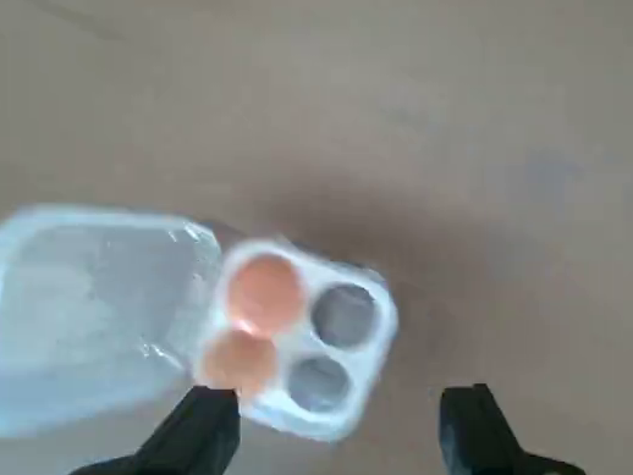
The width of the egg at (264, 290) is 0.04 metres.
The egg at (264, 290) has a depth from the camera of 0.24 metres.
